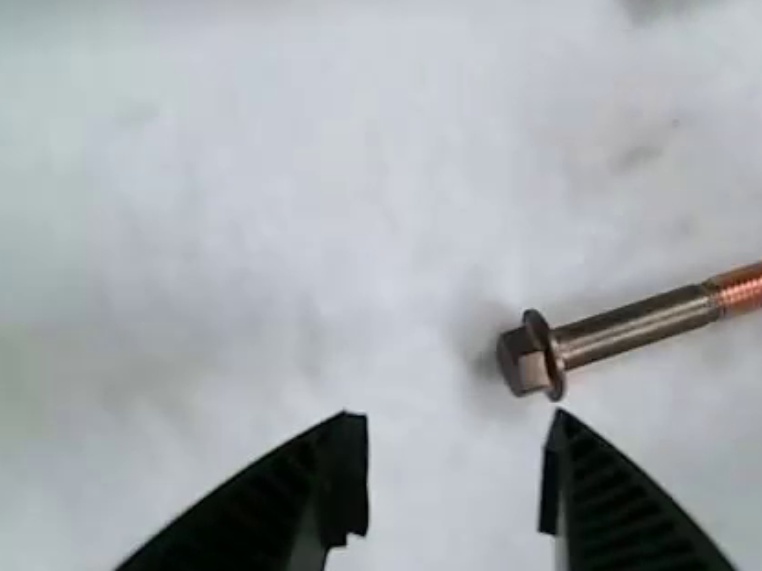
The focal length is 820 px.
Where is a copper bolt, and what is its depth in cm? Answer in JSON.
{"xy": [537, 354], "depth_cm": 17.7}
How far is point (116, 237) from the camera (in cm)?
18.6
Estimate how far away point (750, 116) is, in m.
0.19
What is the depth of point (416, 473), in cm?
18.7
